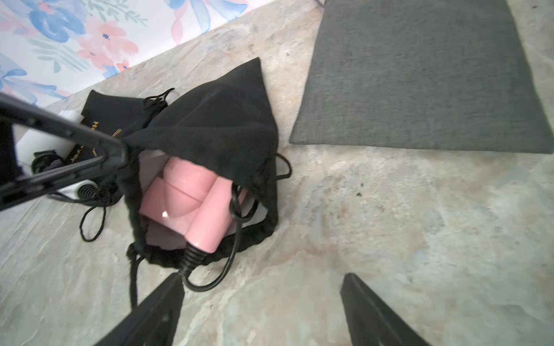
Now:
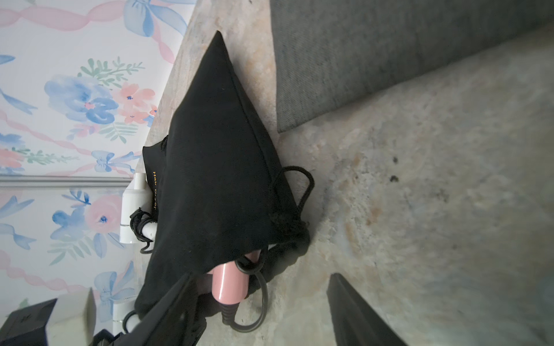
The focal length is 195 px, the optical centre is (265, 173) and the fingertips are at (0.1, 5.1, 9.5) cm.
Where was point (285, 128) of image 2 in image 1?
[296, 142]
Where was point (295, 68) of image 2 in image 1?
[320, 110]
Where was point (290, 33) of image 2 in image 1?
[324, 90]
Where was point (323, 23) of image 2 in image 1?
[346, 97]
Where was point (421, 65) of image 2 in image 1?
[388, 142]
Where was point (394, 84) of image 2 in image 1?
[373, 145]
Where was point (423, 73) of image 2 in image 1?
[388, 146]
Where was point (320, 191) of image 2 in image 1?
[309, 191]
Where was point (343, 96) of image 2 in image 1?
[344, 139]
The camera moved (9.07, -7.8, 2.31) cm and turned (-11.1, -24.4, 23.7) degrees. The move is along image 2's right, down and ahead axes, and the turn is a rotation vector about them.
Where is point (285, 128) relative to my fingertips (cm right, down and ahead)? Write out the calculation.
Match in image 1: (296, 142)
Lens distortion: small
Corrected for the turn = (296, 142) rotated by (11.1, 24.4, -23.7) degrees = (367, 61)
Shift in x = 367 − 285 = 82 px
Pixels from centre = 367 − 265 = 102 px
Depth = (focal length × move right − pixels from centre × move ahead) ÷ shift = (195 × 9.07 − 102 × 2.31) ÷ 82 = (1768.65 − 235.62) ÷ 82 = 1533.03 ÷ 82 = 18.7 cm
Right of the camera ≈ 1.9 cm
Down from the camera ≈ -4.0 cm
From the fingertips = (right, down, depth) − fingertips = (1.9, -4.0, 18.7) − (0.1, 5.1, 9.5) = (1.8, -9.1, 9.2) cm
Would the fingertips close on that exact spot? no
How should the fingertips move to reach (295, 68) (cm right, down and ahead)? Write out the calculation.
Match in image 1: (320, 110)
Lens distortion: small
Corrected for the turn = (320, 110) rotated by (11.1, 24.4, -23.7) degrees = (385, 0)
Shift in x = 385 − 295 = 90 px
Pixels from centre = 385 − 265 = 120 px
Depth = (focal length × move right − pixels from centre × move ahead) ÷ shift = (195 × 9.07 − 120 × 2.31) ÷ 90 = (1768.65 − 277.2) ÷ 90 = 1491.45 ÷ 90 = 16.6 cm
Right of the camera ≈ 2.6 cm
Down from the camera ≈ -8.4 cm
From the fingertips = (right, down, depth) − fingertips = (2.6, -8.4, 16.6) − (0.1, 5.1, 9.5) = (2.5, -13.5, 7.1) cm
Would the fingertips close on that exact spot? no
